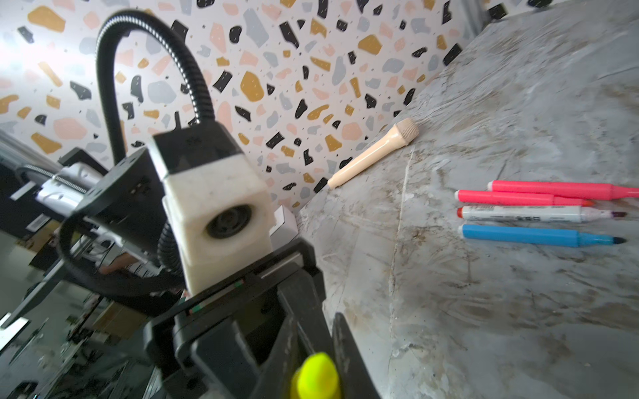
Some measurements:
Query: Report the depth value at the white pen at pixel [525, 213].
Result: 23.9 cm
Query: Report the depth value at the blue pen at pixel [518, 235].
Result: 23.3 cm
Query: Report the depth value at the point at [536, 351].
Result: 18.6 cm
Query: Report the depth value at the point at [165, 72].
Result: 52.9 cm
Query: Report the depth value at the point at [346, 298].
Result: 35.1 cm
